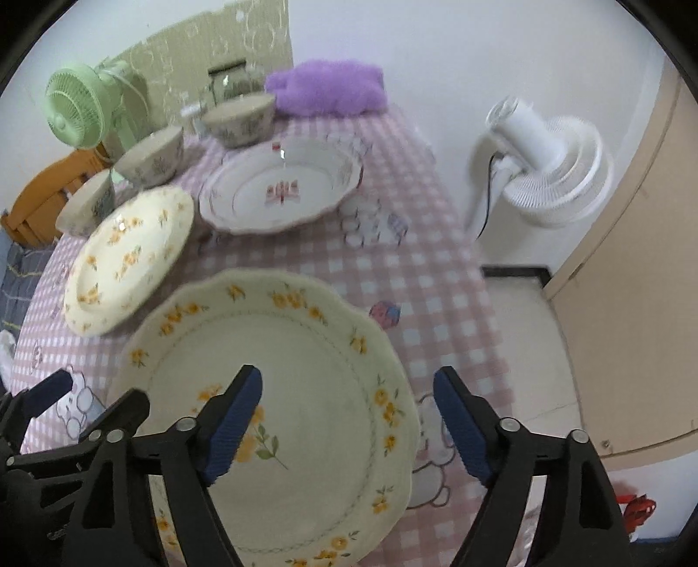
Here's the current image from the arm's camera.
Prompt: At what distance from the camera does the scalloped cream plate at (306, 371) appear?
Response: around 6.6 in

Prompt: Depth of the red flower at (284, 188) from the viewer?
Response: around 11.1 in

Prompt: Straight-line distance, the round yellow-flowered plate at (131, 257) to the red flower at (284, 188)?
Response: around 8.1 in

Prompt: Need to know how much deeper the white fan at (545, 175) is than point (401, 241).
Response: around 5.3 in

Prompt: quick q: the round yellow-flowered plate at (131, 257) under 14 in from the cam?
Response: yes

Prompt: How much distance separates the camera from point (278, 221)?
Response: around 8.6 in

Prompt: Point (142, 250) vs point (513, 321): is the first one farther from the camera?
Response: no

